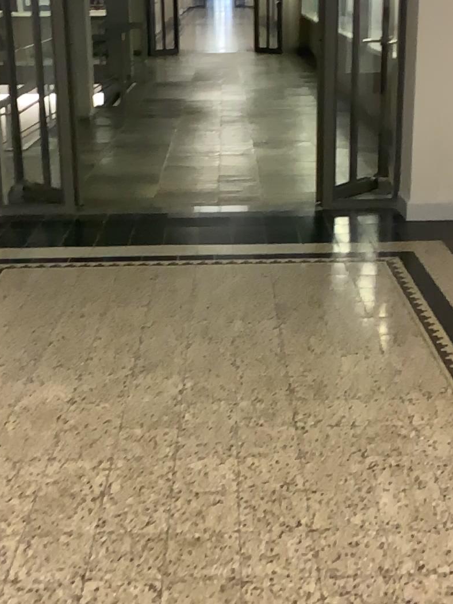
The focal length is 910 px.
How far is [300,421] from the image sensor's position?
127 inches

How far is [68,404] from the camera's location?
3.35 m

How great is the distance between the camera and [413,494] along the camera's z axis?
9.09ft

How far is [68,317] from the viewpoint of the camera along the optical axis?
4.13 metres

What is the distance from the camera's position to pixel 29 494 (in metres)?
2.79

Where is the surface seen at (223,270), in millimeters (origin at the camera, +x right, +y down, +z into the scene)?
(-16, -166, 4719)

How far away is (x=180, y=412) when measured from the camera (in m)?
3.29

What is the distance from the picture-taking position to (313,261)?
481cm

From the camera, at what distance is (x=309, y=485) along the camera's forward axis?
2826 mm

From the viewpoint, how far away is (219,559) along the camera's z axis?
2.49 metres
